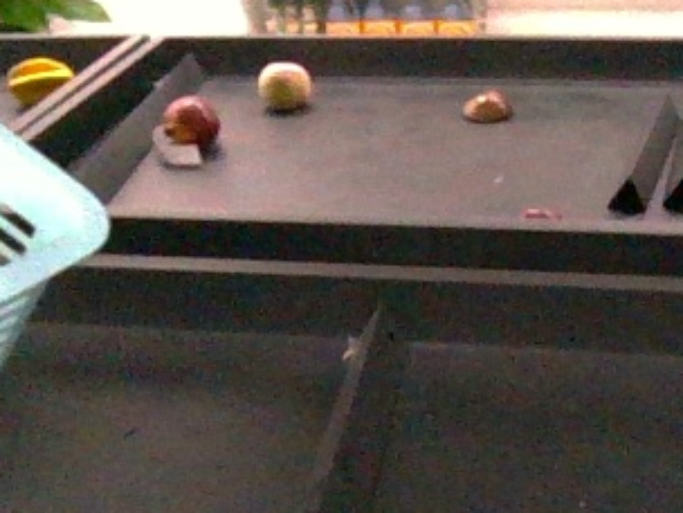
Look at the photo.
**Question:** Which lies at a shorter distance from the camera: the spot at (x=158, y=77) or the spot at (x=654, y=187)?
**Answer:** spot at (x=654, y=187)

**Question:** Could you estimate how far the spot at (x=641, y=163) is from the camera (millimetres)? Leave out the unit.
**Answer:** 1188

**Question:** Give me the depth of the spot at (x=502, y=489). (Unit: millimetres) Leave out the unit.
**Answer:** 688

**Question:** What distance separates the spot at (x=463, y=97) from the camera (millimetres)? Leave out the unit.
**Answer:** 1542

